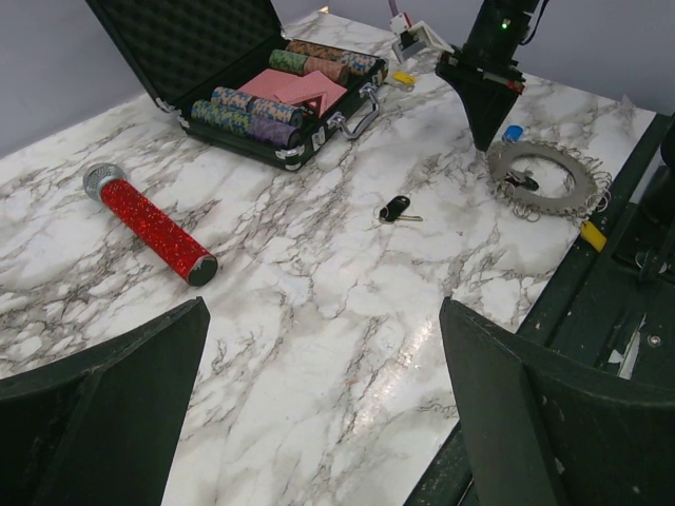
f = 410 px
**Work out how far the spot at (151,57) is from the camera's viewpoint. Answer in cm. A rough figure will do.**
approx. 58 centimeters

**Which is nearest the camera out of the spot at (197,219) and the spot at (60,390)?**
the spot at (60,390)

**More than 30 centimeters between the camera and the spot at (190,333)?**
no

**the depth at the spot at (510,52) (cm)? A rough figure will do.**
approx. 46 centimeters

